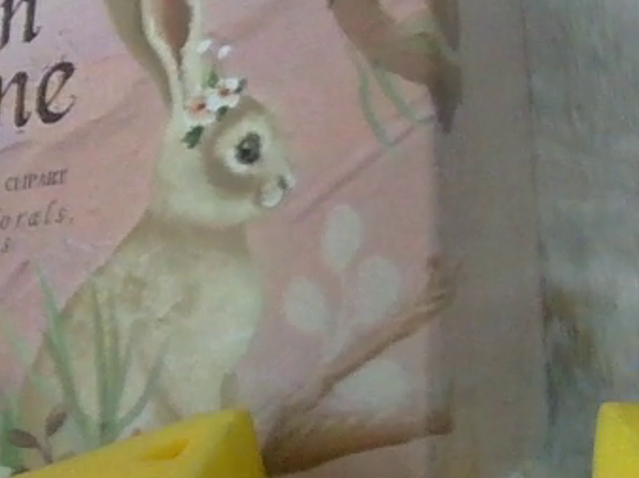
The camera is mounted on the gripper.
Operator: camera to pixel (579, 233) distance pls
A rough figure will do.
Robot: ~0.17 metres
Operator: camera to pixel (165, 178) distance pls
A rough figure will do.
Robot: ~0.12 metres
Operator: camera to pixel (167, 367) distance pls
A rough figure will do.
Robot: ~0.11 metres
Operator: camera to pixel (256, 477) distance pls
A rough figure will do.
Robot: ~0.10 metres
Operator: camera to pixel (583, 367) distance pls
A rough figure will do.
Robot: ~0.16 metres
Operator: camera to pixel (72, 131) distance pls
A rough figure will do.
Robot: ~0.13 metres
